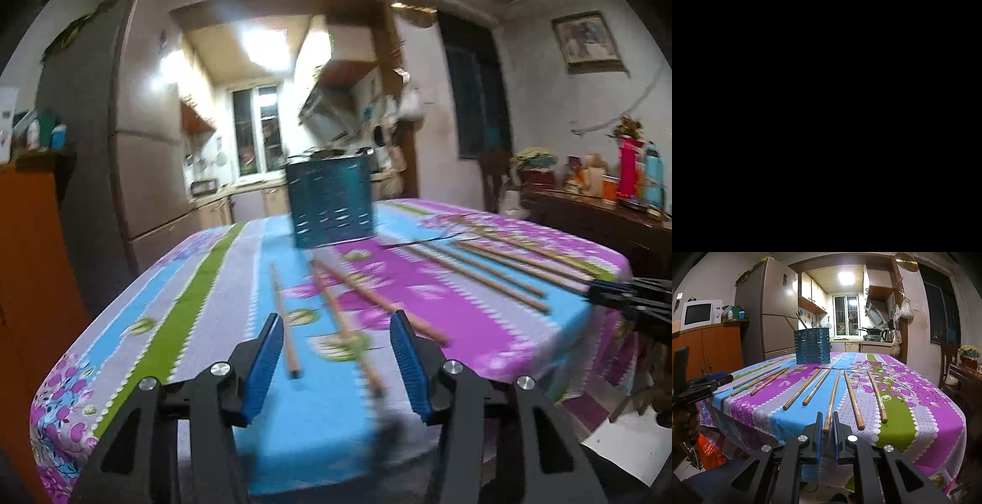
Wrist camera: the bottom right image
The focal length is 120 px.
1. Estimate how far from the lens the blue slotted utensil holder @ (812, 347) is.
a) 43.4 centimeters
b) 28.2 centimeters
a
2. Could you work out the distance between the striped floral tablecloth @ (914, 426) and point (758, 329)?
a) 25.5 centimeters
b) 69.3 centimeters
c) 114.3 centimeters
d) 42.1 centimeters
c
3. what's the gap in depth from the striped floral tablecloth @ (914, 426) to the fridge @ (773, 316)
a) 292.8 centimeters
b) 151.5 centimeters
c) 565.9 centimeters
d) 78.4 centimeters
d
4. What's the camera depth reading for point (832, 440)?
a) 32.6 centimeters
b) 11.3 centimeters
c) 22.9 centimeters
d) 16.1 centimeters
b
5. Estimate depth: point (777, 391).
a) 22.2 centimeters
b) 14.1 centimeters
a
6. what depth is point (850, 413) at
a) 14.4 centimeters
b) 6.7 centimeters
a
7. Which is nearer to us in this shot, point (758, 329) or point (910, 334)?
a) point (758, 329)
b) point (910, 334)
a
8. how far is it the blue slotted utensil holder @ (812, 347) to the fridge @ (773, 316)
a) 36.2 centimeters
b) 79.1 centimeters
b
